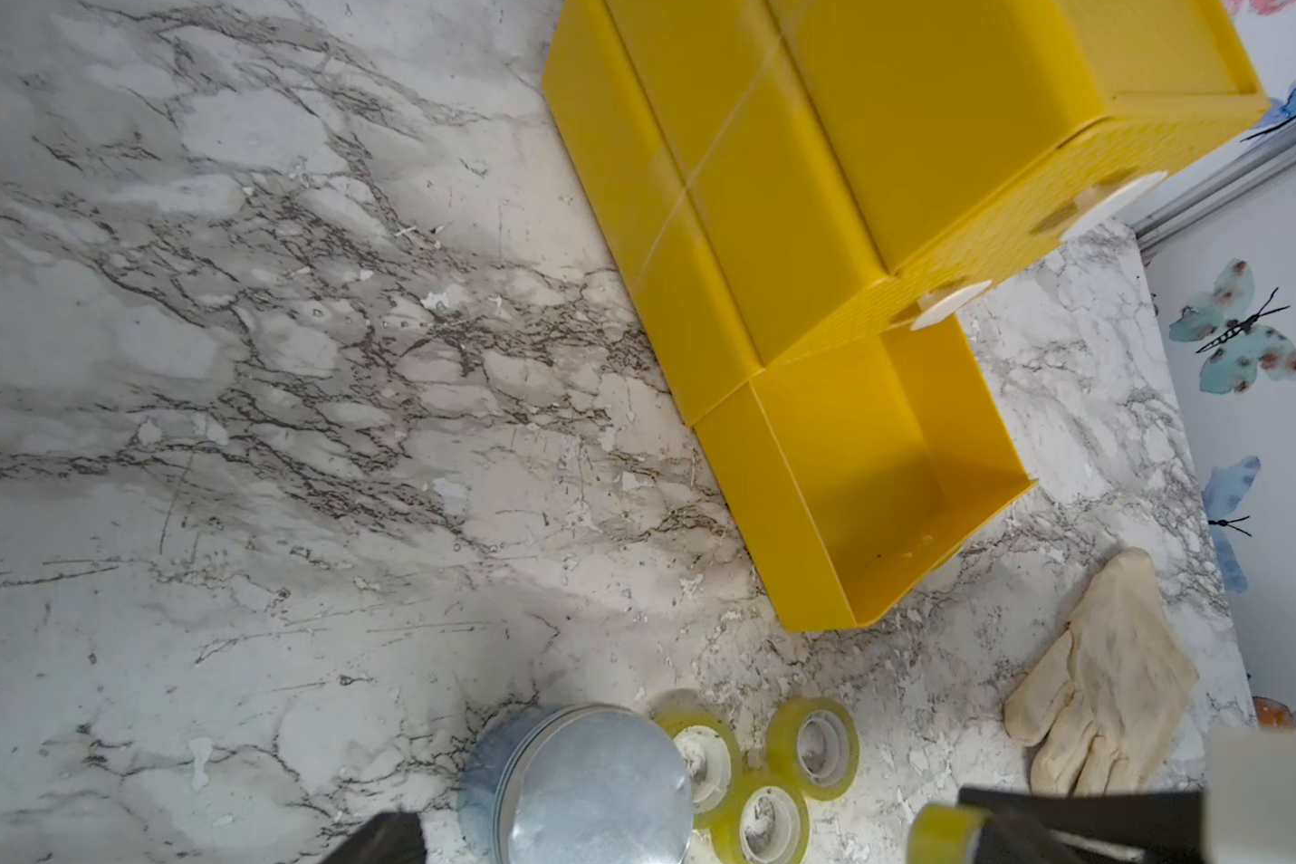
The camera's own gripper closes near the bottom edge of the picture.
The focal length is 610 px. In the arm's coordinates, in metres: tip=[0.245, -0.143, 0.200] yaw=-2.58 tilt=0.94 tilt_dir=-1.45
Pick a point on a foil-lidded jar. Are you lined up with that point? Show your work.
Foil-lidded jar: at (573, 811)
Where the gripper would land if lowered vertically: (518, 793)
Offset right in the image: about 0.017 m
Offset up in the image: about -0.006 m
Image right, in the arm's axes = (cos(yaw), sin(yaw)) = (cos(-2.58), sin(-2.58)) = (-0.846, -0.533)
Image up, in the arm's axes = (-sin(yaw), cos(yaw)) = (0.533, -0.846)
Move = offset right * image right + offset up * image up = 0.017 * (-0.846, -0.533) + (-0.006) * (0.533, -0.846) = (-0.018, -0.004) m
Goal = tip + move = (0.245, -0.143) + (-0.018, -0.004) = (0.227, -0.147) m
Distance to move = sqrt((-0.018)^2 + (-0.004)^2) = 0.018 m
Lined up (within 0.02 m)? 0.018 < 0.02, so yes
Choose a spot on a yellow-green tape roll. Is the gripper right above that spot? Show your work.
Yellow-green tape roll: at (809, 739)
Where the gripper would land if lowered vertically: (518, 793)
Offset right in the image: about 0.173 m
Offset up in the image: about 0.013 m
Image right, in the arm's axes = (cos(yaw), sin(yaw)) = (cos(-2.58), sin(-2.58)) = (-0.846, -0.533)
Image up, in the arm's axes = (-sin(yaw), cos(yaw)) = (0.533, -0.846)
Move = offset right * image right + offset up * image up = 0.173 * (-0.846, -0.533) + 0.013 * (0.533, -0.846) = (-0.139, -0.103) m
Goal = tip + move = (0.245, -0.143) + (-0.139, -0.103) = (0.106, -0.246) m
Distance to move = sqrt((-0.139)^2 + (-0.103)^2) = 0.173 m
Lined up (within 0.02 m)? 0.173 >= 0.02, so no
